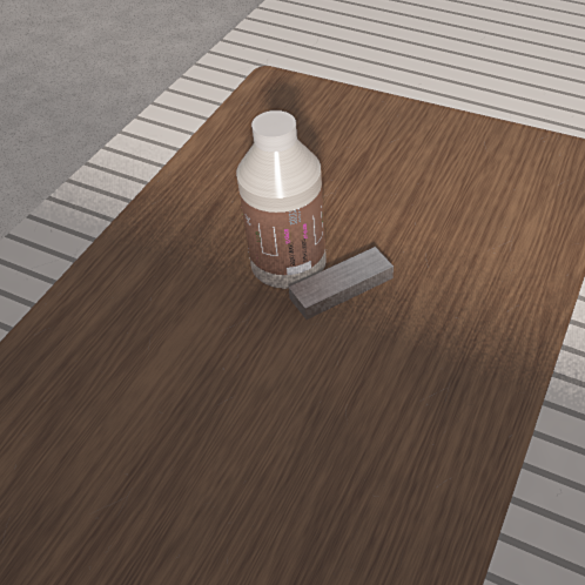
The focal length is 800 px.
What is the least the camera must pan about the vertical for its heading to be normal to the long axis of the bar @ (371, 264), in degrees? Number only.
29
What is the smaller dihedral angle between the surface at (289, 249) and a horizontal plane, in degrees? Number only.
90
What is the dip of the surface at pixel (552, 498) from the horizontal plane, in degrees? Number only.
0
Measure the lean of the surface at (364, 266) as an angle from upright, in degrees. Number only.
90
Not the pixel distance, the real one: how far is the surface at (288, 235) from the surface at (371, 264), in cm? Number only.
7.5
